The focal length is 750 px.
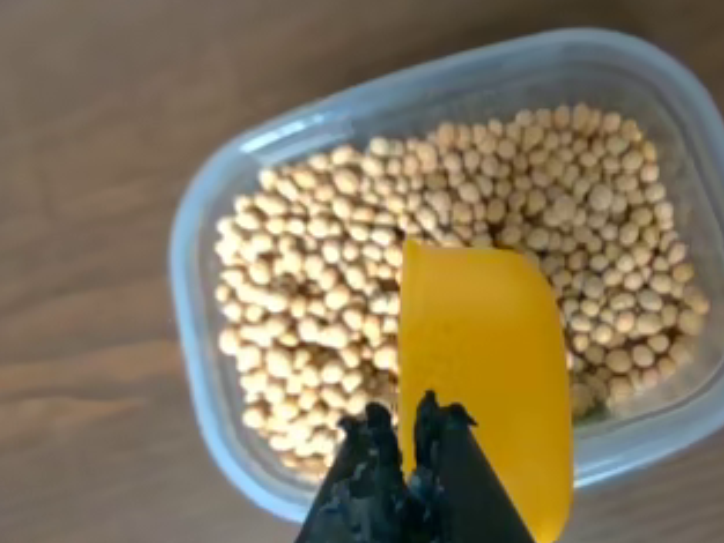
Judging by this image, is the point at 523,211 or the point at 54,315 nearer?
the point at 523,211

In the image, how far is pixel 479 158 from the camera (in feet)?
0.764

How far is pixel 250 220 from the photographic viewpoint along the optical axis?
22.4 cm

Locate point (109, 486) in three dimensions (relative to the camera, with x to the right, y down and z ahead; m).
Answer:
(-0.096, 0.081, 0.296)

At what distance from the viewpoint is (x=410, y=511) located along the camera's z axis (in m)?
0.080

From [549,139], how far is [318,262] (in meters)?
0.082

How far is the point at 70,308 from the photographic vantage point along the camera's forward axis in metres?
0.309

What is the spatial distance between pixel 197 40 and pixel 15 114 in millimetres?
88

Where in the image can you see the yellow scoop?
[484,368]

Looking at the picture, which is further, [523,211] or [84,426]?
[84,426]

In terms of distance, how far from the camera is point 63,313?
309 mm

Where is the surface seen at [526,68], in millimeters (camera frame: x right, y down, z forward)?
(47, -58, 210)

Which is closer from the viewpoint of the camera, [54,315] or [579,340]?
[579,340]

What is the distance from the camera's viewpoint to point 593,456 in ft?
0.627

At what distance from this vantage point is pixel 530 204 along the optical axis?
0.761 feet

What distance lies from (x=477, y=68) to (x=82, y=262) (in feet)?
0.610

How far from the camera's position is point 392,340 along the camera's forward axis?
217 mm

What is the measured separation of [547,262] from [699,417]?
0.064 m
